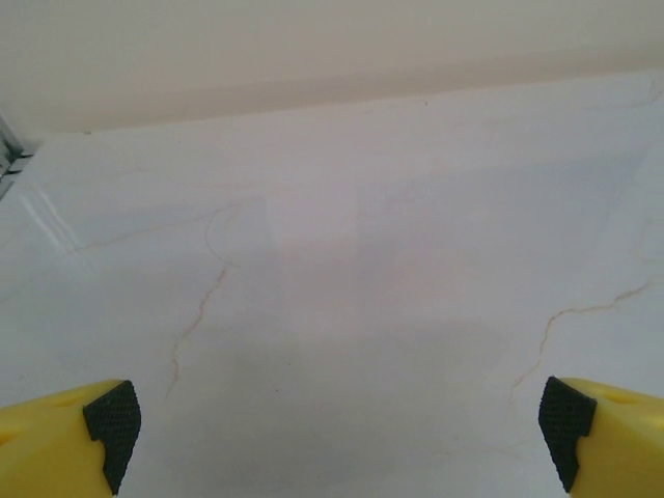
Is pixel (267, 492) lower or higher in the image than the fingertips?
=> lower
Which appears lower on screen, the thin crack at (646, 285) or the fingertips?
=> the fingertips
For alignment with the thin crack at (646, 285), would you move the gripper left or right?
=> right
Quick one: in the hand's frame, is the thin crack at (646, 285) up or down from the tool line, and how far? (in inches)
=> 2.3 down
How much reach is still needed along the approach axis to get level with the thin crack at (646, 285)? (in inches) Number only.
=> 5.8
